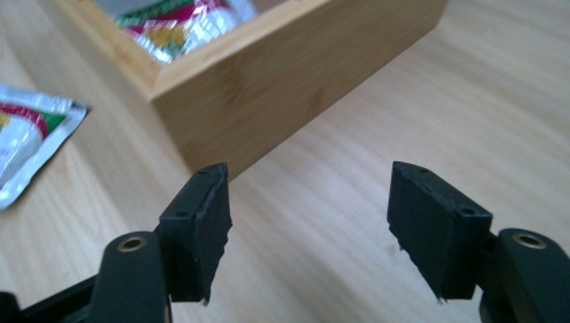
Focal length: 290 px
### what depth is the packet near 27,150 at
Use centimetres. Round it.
approximately 17 cm

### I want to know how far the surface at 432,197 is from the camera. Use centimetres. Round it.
approximately 8 cm

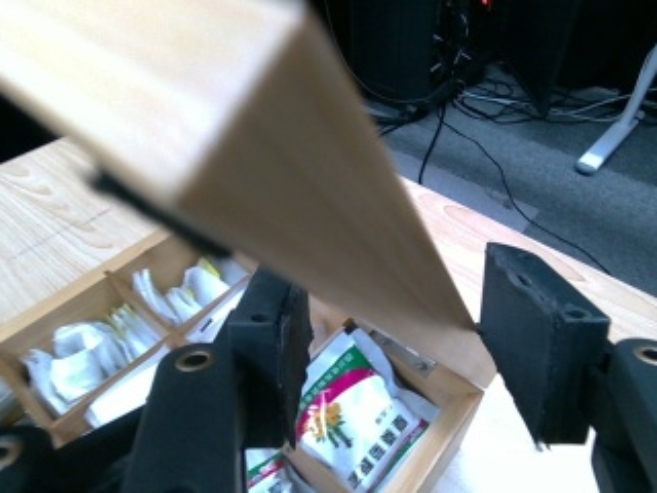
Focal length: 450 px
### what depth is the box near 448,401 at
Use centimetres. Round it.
approximately 22 cm

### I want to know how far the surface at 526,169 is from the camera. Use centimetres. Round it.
approximately 153 cm

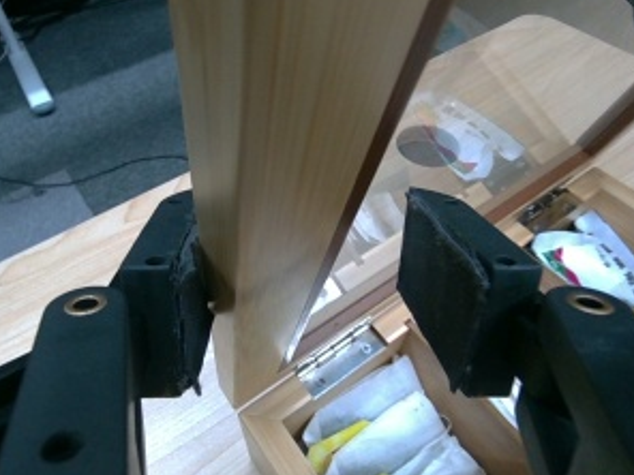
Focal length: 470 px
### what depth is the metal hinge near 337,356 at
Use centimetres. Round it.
approximately 19 cm

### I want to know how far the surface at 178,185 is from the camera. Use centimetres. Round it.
approximately 34 cm

